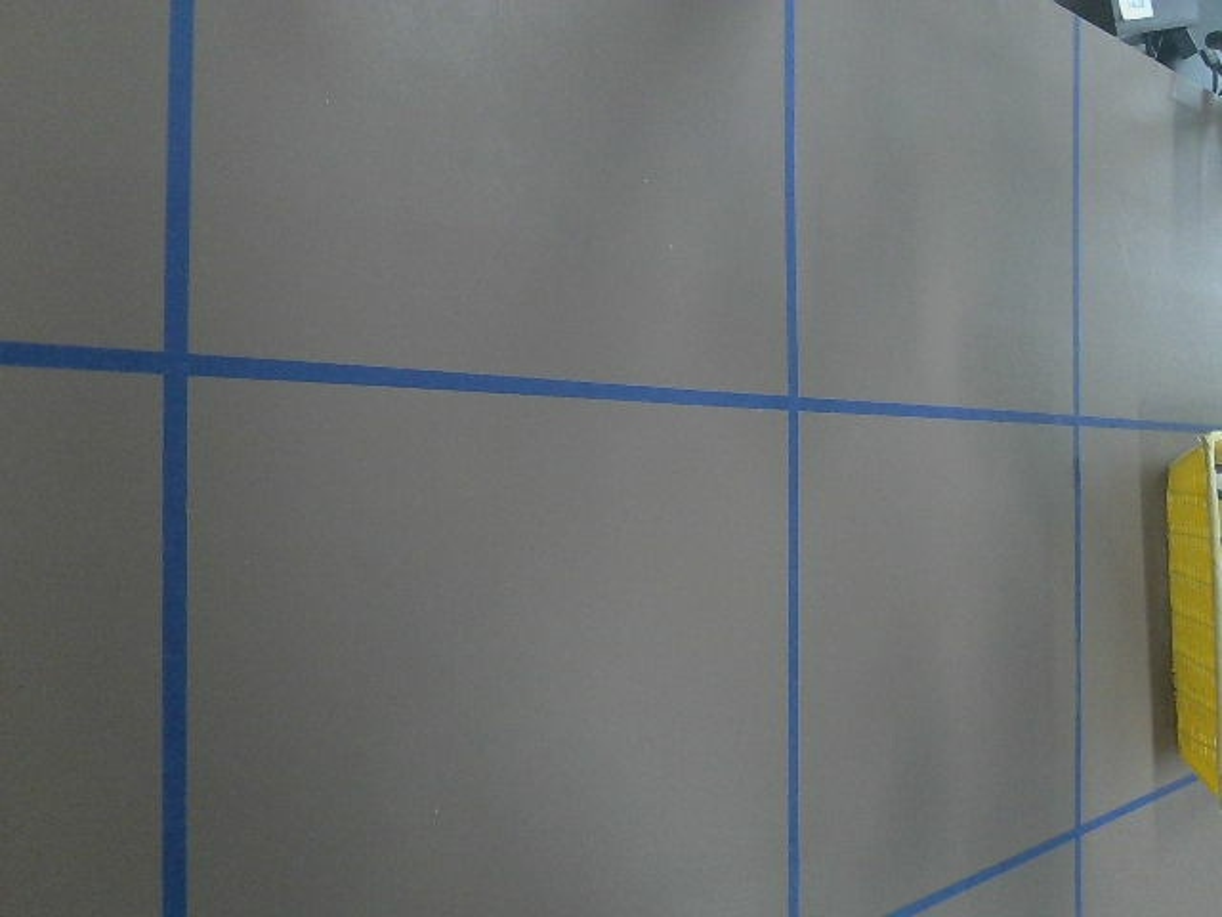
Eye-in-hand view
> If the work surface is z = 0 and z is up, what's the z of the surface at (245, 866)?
about 0.000 m
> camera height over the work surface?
about 0.438 m
